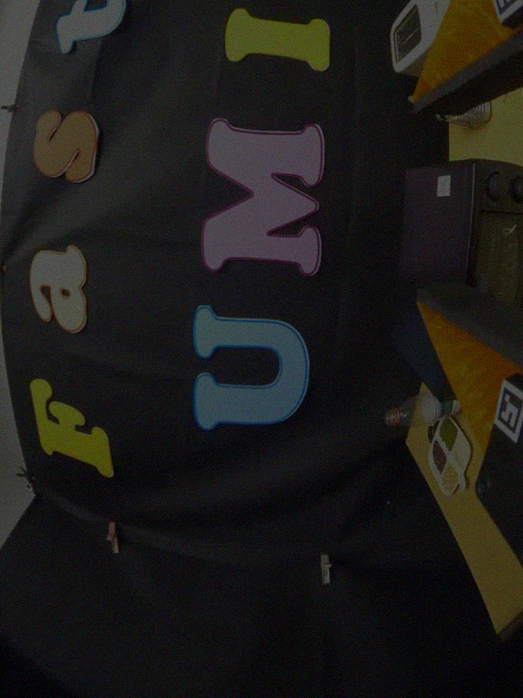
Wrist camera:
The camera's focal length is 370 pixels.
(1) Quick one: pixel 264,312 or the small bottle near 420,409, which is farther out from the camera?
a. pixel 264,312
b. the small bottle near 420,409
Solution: a
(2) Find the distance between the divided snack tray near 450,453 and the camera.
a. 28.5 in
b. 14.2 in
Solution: a
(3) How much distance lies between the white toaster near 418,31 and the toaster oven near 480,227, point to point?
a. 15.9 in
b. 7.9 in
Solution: a
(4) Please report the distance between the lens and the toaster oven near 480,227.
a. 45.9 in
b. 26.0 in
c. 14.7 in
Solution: c
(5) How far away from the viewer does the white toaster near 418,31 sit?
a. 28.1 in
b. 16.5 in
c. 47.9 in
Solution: b
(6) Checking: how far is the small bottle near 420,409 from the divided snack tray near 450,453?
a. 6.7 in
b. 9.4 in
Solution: b
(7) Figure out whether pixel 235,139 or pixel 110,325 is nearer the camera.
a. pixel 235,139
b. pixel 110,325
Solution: a
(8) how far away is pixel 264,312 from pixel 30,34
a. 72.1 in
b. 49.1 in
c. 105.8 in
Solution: b
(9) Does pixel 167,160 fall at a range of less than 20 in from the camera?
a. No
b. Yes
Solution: a
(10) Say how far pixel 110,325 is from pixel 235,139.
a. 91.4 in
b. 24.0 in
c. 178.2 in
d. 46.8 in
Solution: b
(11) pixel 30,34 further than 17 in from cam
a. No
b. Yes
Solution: b
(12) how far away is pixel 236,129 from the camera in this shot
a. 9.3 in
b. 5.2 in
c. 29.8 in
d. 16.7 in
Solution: c
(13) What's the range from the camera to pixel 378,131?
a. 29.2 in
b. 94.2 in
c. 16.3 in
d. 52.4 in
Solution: a
